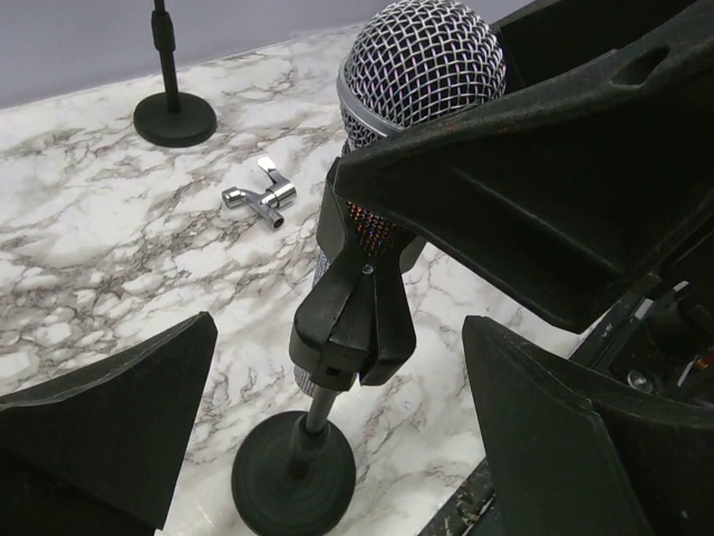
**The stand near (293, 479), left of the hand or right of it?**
left

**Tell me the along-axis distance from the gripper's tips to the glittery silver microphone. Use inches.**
1.5 inches

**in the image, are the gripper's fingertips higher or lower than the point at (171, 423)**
higher

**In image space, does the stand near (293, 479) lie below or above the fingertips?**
below

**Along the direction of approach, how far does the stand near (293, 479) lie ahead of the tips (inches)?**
0.9 inches

